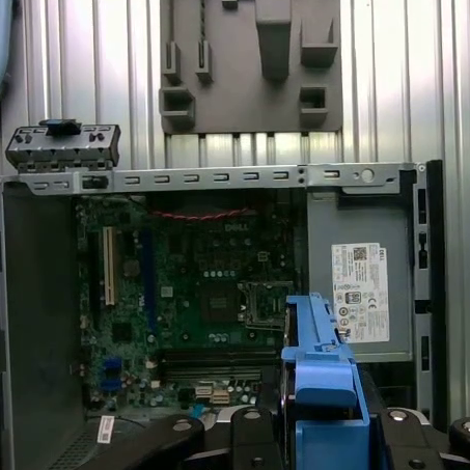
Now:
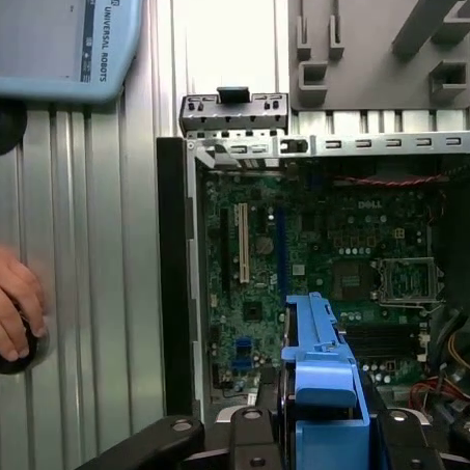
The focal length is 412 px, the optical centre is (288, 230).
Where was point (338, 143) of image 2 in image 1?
[137, 179]
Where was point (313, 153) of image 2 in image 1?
[113, 189]
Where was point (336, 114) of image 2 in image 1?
[209, 137]
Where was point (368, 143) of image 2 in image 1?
[167, 179]
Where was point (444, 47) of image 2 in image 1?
[314, 70]
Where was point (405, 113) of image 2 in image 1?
[277, 135]
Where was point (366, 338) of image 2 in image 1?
[233, 360]
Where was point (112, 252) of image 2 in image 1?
out of view
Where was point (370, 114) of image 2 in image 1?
[243, 137]
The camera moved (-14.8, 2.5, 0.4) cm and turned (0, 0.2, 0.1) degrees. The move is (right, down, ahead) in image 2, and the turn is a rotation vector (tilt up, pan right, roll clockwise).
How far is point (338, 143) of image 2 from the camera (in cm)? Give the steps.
Same point in image 1: (137, 179)
Lens distortion: small
Without the rotation = (137, 179) rotated by (0, -0.2, -0.1) degrees = (135, 179)
Disparity in x = 135 - 338 = -203 px
Pixels from centre = 135 - 288 = -153 px
Depth = (focal length * move right - pixels from centre * move ahead) / disparity = (412 * (-14.8) - (-153) * 0.4) / (-203) = (-6097.6 - (-61.2)) / (-203) = -6036.4 / (-203) = 29.7 cm
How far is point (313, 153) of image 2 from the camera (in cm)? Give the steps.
Same point in image 1: (113, 189)
Lens distortion: small
Without the rotation = (113, 189) rotated by (0, -0.2, -0.1) degrees = (111, 189)
Disparity in x = 111 - 313 = -202 px
Pixels from centre = 111 - 288 = -177 px
Depth = (focal length * move right - pixels from centre * move ahead) / disparity = (412 * (-14.8) - (-177) * 0.4) / (-202) = (-6097.6 - (-70.8)) / (-202) = -6026.8 / (-202) = 29.8 cm
